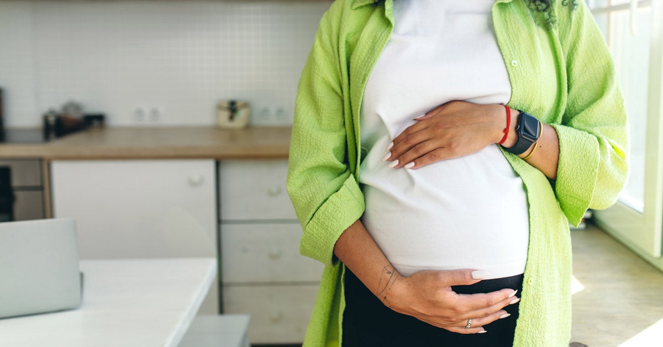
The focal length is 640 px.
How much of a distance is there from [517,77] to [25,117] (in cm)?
252

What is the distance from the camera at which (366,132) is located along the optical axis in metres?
1.16

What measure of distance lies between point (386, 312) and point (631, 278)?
59cm

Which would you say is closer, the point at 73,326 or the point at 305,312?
the point at 73,326

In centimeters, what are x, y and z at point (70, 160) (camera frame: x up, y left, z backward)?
(5, 95, -232)

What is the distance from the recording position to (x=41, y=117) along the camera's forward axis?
2.91 metres

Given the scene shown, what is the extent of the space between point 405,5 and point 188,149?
1.36 meters

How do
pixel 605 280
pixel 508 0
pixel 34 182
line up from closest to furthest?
pixel 508 0
pixel 605 280
pixel 34 182

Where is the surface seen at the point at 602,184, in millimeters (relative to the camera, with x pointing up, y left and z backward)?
(-19, -446, -1054)

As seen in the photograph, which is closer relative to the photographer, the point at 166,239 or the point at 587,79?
the point at 587,79

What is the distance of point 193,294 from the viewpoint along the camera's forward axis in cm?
134

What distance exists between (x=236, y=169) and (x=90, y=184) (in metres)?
0.53

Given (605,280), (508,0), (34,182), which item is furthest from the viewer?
(34,182)

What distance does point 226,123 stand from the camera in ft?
9.20

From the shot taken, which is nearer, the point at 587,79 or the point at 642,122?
the point at 587,79

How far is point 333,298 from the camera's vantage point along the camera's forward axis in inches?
48.6

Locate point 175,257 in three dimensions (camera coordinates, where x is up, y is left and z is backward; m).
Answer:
(-0.33, 0.60, -2.49)

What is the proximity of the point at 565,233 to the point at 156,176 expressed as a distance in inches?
64.9

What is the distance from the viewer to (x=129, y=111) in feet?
9.57

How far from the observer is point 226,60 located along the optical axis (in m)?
2.89

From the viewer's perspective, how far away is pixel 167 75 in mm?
2896

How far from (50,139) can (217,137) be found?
2.08 ft

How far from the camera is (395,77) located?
1081 mm
